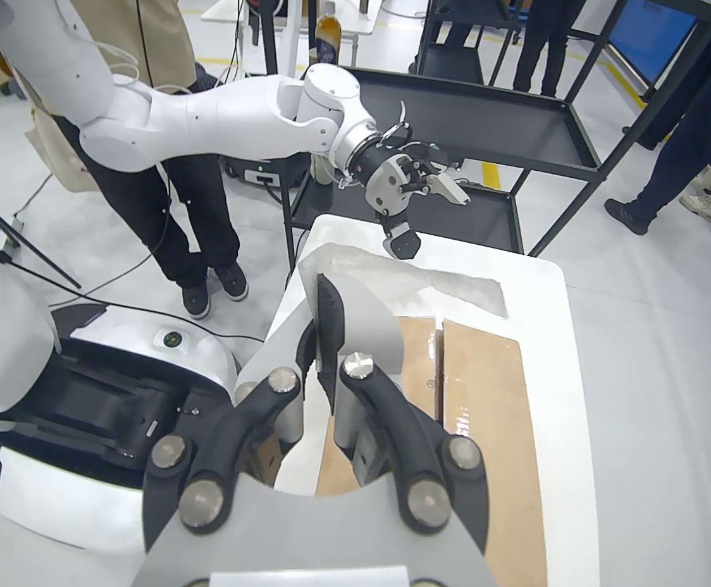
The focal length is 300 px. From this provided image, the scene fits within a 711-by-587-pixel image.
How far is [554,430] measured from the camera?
532 mm

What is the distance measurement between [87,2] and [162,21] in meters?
0.13

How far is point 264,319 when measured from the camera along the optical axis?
3.576 feet

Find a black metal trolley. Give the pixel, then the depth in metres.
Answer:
[502,131], 0.737 metres

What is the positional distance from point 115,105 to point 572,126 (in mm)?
973

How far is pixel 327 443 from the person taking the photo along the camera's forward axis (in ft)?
1.11

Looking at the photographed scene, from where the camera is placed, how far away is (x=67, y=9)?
0.25 meters

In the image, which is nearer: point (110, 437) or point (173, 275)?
point (110, 437)

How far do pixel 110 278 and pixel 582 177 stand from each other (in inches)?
59.68

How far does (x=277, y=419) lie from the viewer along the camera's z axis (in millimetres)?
80

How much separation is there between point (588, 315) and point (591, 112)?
1.58m

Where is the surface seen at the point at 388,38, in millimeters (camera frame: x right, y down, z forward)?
(268, -1991, 2282)

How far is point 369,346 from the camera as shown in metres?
0.09

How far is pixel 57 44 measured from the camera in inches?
10.27

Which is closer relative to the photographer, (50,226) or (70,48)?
(70,48)

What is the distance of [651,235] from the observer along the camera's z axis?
4.801ft

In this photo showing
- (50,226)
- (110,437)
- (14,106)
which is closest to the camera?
(110,437)

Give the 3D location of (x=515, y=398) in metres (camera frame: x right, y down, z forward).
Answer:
(0.190, 0.130, 0.381)
